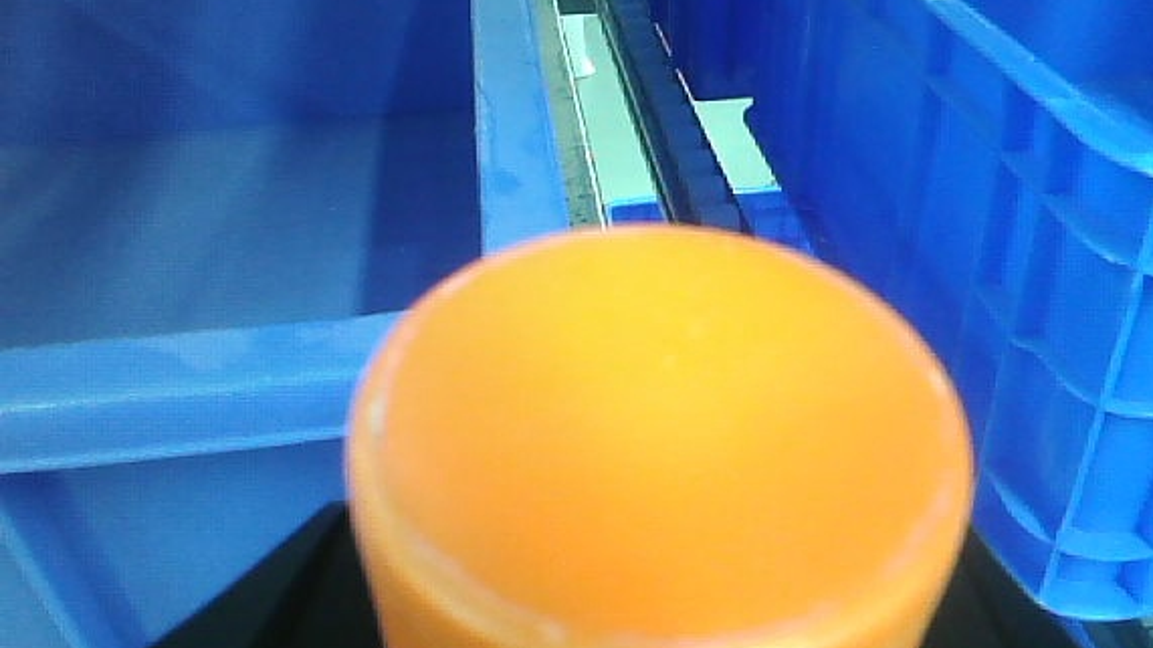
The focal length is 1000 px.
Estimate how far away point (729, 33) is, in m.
0.657
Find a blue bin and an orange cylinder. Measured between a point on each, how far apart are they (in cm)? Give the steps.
Blue bin: pixel (1020, 116), depth ≈ 30.6 cm
Orange cylinder: pixel (661, 463), depth ≈ 7.3 cm
Offset in the image plane ≈ 13.4 cm
Depth offset = 30.6 - 7.3 = 23.3 cm
Straight-line distance = √(offset in the image plane² + depth offset²) = √(13.4² + 23.3²) = 26.9 cm
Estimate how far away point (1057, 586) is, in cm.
32.3
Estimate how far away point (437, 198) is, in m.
0.542
